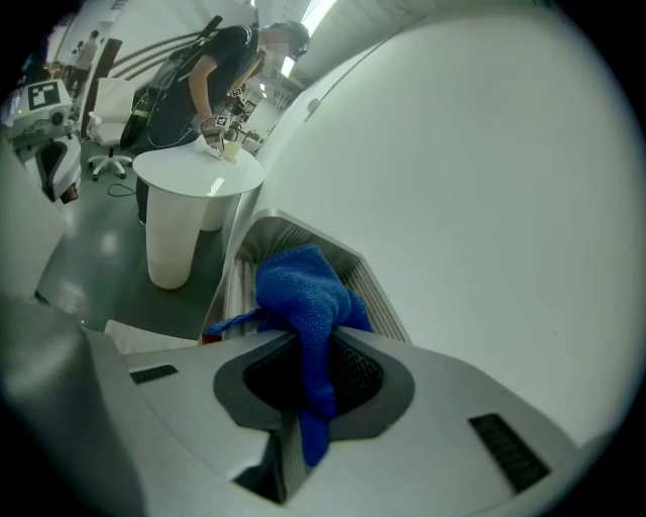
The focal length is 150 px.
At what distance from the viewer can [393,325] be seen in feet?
0.40

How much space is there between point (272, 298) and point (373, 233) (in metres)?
0.15

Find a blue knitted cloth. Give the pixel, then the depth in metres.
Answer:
[302, 294], 0.101 metres

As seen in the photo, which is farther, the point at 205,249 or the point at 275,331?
the point at 205,249

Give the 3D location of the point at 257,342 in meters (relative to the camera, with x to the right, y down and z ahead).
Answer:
(-0.034, 0.048, 0.072)

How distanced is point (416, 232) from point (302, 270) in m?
0.13

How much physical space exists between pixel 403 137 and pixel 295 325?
1.009ft

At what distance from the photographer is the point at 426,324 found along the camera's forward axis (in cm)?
11.5

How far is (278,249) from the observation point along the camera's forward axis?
129mm

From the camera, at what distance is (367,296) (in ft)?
0.49

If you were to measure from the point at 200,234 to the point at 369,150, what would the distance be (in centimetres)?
144.5

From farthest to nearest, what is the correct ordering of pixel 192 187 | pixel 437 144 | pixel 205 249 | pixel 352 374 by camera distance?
pixel 205 249 → pixel 192 187 → pixel 437 144 → pixel 352 374

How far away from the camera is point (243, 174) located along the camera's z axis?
78.9 centimetres

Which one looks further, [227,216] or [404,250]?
[227,216]

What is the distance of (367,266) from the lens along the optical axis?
0.17 m

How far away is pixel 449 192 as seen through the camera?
0.432ft

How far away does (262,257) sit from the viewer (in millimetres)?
131

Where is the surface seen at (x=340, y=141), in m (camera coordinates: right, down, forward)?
(0.054, -0.300, 0.353)
